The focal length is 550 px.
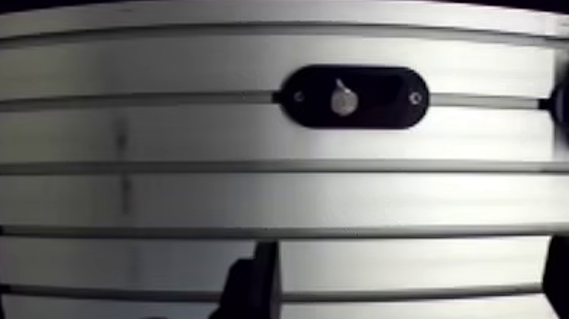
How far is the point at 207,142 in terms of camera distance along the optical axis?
1.312 feet

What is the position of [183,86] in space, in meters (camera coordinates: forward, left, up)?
(0.396, 0.074, 0.053)

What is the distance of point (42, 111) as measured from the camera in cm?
39.8

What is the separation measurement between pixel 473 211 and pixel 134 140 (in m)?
0.261

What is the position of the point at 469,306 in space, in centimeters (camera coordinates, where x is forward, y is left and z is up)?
(41.1, -14.6, -11.7)

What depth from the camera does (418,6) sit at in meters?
0.389

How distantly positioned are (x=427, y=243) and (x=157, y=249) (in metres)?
0.205

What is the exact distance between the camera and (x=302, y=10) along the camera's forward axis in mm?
390

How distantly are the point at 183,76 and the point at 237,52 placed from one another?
0.043 metres

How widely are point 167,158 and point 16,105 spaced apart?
136mm

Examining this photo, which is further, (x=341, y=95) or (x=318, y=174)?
(x=318, y=174)

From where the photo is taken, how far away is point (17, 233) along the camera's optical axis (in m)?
0.413

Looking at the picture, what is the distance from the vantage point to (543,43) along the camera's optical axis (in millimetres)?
396

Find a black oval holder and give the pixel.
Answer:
(355,96)

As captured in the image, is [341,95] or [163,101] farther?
[163,101]

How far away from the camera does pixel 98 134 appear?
1.311 ft

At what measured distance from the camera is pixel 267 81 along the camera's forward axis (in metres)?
0.395
